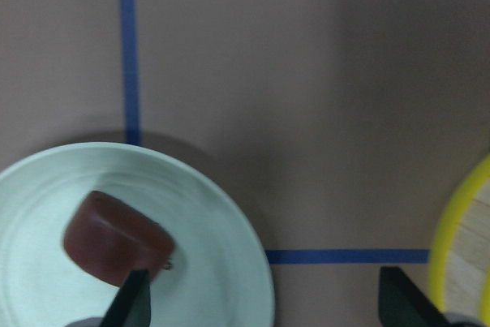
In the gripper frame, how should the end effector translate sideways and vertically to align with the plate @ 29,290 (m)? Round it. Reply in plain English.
The sideways and vertical offset from the gripper's axis to the plate @ 29,290 is 0.15 metres to the left and 0.05 metres down.
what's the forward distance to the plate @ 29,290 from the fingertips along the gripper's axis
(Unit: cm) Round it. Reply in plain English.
Ignoring sideways offset, the plate @ 29,290 is ahead of the fingertips along the gripper's axis by 8 centimetres.
